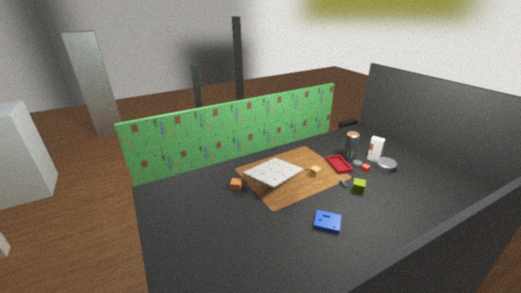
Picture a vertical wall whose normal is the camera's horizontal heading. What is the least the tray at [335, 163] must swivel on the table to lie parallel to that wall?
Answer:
About 76 deg.
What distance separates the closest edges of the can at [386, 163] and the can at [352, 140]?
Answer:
About 89mm.
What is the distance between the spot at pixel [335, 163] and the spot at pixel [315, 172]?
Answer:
About 144mm.
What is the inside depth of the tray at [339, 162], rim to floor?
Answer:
About 13mm.
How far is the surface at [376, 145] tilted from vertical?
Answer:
About 0 deg.
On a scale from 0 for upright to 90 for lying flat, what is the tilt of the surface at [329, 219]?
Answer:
About 87 deg.
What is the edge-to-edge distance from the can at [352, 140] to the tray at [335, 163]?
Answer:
About 15mm.
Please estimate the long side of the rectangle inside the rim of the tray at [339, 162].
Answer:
About 107mm.
